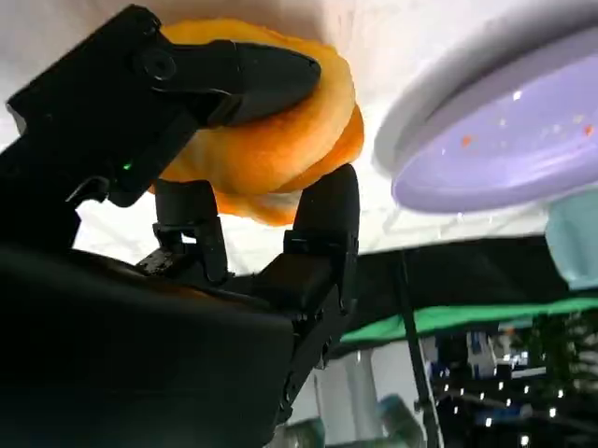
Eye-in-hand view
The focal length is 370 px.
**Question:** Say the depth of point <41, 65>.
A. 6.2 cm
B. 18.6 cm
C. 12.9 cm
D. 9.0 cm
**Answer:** C

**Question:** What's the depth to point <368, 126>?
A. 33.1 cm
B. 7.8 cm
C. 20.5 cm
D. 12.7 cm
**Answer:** C

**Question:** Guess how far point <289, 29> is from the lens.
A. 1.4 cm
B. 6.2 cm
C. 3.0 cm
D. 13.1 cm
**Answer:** D

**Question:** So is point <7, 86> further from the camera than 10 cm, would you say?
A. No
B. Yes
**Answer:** B

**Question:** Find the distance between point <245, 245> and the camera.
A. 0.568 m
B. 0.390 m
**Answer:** B

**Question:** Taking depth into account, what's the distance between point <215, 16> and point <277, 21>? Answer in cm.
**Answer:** 2.1 cm

